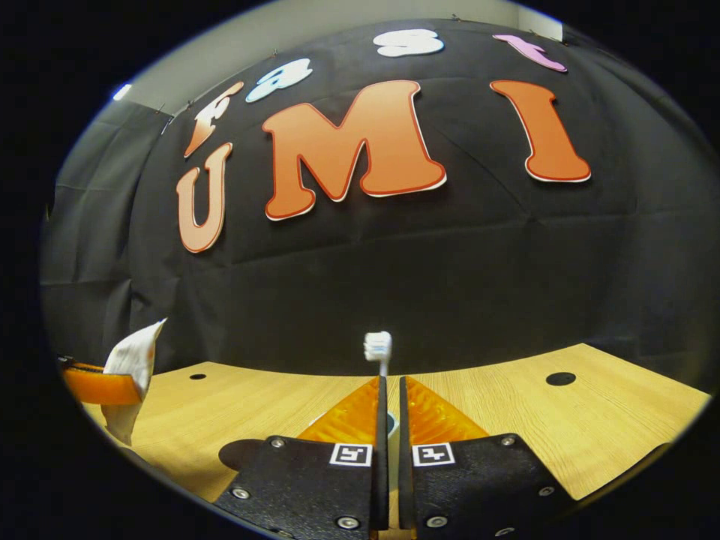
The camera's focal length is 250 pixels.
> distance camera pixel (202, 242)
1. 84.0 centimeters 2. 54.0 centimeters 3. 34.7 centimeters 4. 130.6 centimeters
2.
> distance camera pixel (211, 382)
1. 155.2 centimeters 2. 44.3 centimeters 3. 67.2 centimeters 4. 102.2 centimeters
2.
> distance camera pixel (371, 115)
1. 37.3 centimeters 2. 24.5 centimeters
1.
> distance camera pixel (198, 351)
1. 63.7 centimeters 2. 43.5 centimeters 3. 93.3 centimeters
1.
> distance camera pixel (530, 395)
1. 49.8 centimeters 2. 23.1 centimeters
2.
